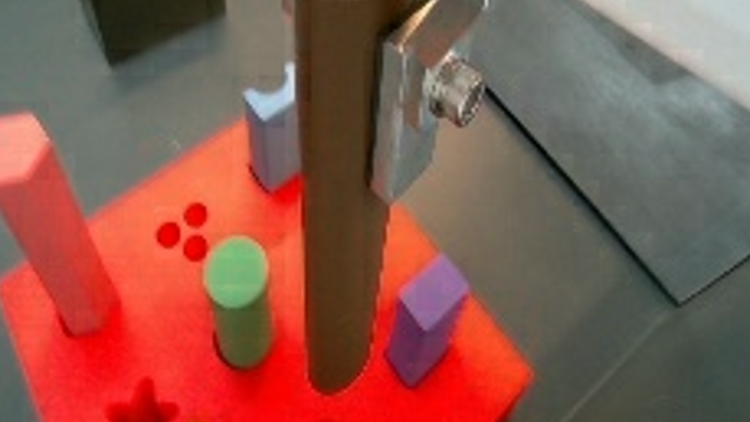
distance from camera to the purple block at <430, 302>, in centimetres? 25.3 centimetres
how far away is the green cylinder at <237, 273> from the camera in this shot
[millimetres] 257 millimetres
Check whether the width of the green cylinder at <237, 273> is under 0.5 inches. no
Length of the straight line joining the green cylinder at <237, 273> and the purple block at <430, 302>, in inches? 3.8 inches
